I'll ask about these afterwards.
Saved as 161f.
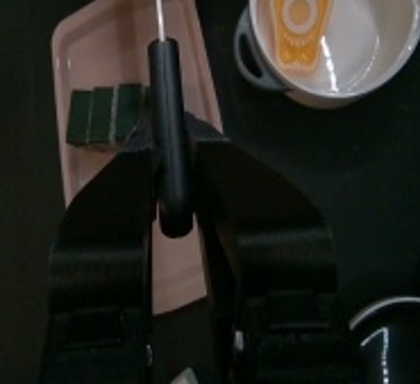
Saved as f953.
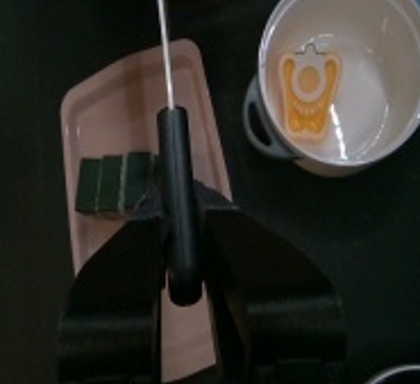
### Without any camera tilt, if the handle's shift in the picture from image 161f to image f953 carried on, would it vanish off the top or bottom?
bottom

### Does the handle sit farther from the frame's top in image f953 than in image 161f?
yes

